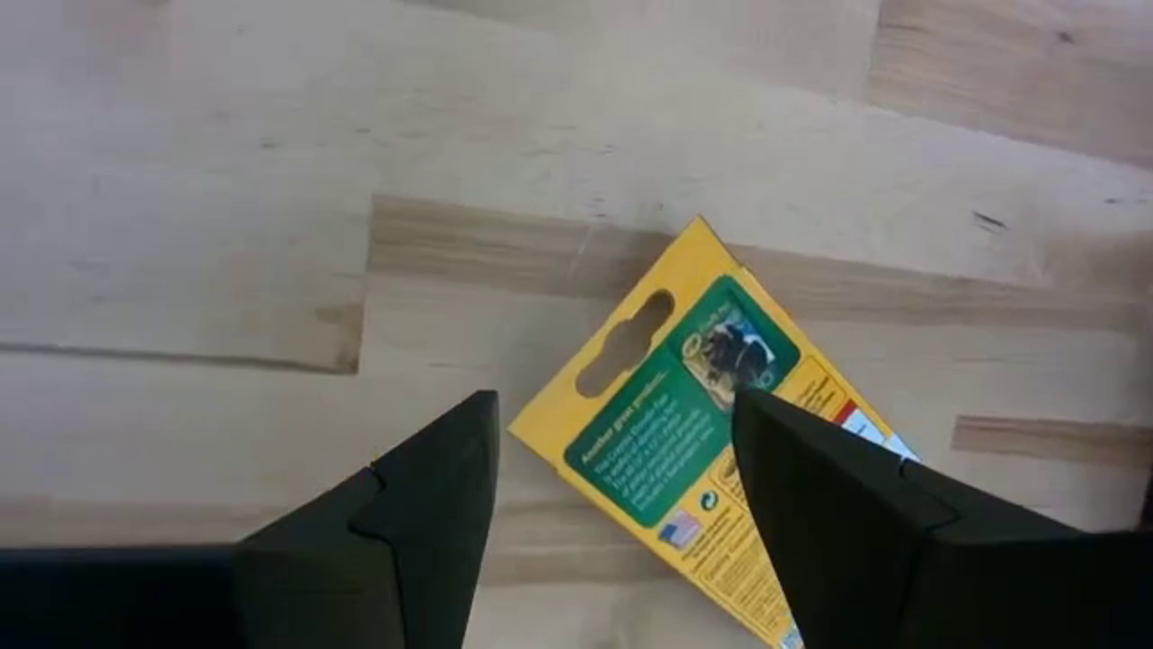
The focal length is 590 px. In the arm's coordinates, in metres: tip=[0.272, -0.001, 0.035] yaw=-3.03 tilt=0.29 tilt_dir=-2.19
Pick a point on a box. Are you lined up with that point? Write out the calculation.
Box: pixel (635, 440)
Going straight down, the gripper lands at: (588, 379)
Error right in the picture ≈ 0.013 m
Error up in the picture ≈ -0.018 m
Picture right, in the arm's axes = (cos(yaw), sin(yaw)) = (cos(-3.03), sin(-3.03)) = (-0.994, -0.111)
Picture up, in the arm's axes = (-sin(yaw), cos(yaw)) = (0.111, -0.994)
Move = error right × picture right + error up × picture up = 0.013 × (-0.994, -0.111) + (-0.018) × (0.111, -0.994) = (-0.015, 0.016) m
Goal = tip + move = (0.272, -0.001) + (-0.015, 0.016) = (0.257, 0.015) m
Length of the move = √((-0.015)² + 0.016²) = 0.022 m
Lined up (within 0.02 m)? 0.022 ≥ 0.02, so no
